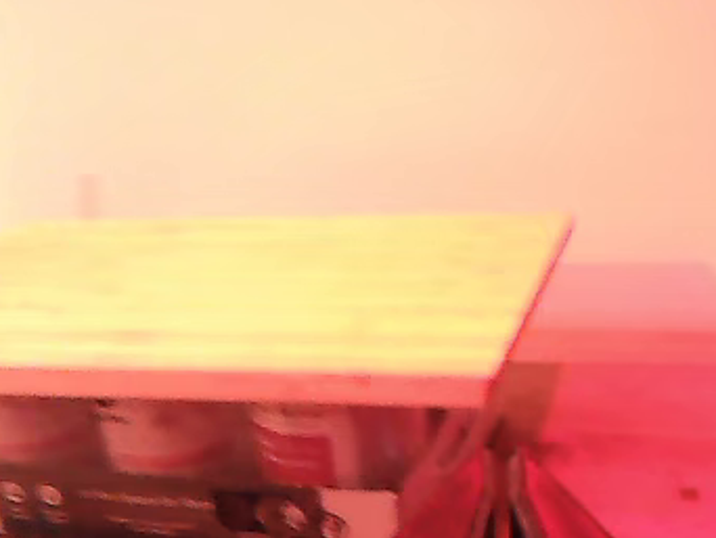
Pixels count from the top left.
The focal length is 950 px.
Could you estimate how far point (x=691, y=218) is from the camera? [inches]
About 30.9 in from the camera.
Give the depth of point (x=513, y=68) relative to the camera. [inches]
Roughly 31.4 in.
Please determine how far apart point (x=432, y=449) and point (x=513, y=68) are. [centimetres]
It comes to 37.8 cm.
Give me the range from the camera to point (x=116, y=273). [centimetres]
68.2 cm from the camera.
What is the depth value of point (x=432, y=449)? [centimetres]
The depth is 55.5 cm.
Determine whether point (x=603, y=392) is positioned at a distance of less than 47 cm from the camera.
nope
